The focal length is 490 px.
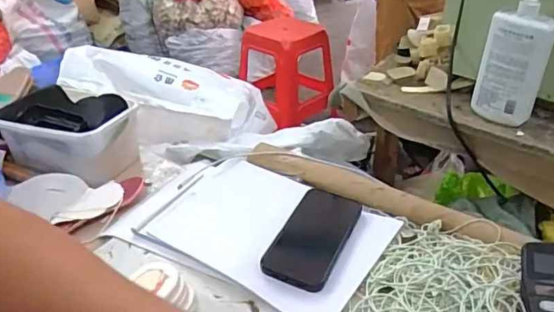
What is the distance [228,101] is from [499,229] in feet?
2.06

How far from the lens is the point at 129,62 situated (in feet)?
3.46

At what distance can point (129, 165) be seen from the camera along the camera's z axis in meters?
0.78

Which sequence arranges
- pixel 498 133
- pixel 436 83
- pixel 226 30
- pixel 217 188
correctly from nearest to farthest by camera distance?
pixel 217 188 → pixel 498 133 → pixel 436 83 → pixel 226 30

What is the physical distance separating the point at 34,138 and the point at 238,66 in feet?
7.04

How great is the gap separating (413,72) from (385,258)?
2.142 feet

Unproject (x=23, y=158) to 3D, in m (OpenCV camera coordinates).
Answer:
(-0.388, 0.004, 0.769)

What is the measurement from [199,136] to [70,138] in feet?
1.38

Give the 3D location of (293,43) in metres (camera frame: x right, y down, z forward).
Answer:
(0.072, -0.486, 2.100)

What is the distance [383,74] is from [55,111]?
662 mm

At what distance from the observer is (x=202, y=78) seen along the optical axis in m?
1.09

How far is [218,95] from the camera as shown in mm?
1042

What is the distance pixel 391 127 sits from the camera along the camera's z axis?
1.05m

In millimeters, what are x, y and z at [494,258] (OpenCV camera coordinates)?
(232, 110, 516)

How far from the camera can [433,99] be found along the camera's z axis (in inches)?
40.11

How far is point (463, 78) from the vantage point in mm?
1014

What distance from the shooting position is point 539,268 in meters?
0.46

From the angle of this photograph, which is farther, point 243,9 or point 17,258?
point 243,9

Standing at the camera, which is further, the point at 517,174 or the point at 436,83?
the point at 436,83

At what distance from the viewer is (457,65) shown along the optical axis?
100.2cm

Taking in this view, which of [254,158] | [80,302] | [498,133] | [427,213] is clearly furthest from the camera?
[498,133]

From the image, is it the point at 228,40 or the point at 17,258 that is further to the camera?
the point at 228,40

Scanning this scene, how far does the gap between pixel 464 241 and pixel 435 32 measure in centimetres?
68.2
